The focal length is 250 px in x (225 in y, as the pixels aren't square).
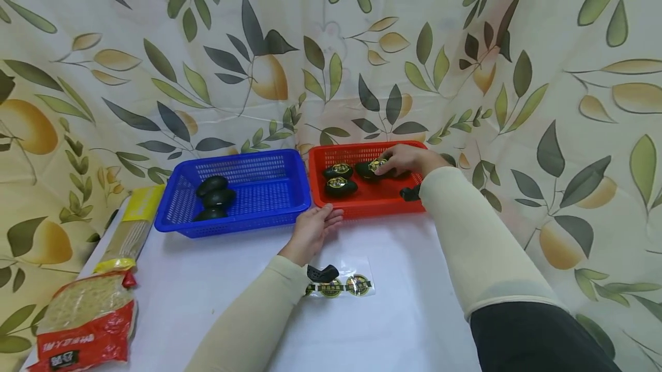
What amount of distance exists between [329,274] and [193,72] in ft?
1.75

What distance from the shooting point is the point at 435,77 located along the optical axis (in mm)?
611

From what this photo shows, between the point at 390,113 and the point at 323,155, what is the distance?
0.23m

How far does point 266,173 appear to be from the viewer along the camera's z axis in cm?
75.8

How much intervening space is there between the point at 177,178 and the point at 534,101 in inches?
32.31

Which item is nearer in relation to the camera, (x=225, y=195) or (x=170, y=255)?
(x=170, y=255)

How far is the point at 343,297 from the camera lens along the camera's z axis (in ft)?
1.67

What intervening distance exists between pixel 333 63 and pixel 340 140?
23.9 cm

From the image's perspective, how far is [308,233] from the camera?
0.48m

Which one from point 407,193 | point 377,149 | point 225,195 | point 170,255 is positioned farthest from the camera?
point 377,149

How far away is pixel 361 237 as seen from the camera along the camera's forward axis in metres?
0.62

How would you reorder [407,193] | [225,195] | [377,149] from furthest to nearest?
[377,149]
[225,195]
[407,193]

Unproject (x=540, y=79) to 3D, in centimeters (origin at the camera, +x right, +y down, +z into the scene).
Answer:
(40.1, -21.7, 45.2)

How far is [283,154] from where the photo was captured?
738 mm

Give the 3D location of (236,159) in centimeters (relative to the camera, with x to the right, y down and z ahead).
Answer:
(-25.0, -9.0, 73.4)

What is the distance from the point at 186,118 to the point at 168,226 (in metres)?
0.29

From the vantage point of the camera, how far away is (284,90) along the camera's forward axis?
60.5 centimetres

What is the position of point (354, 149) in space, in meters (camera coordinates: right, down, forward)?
(0.102, -0.124, 0.754)

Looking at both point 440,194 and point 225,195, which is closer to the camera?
point 440,194

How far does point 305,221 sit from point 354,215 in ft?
0.70

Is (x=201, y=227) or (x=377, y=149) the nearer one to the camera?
(x=201, y=227)

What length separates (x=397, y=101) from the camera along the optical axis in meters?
0.65

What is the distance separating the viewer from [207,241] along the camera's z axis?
622 mm
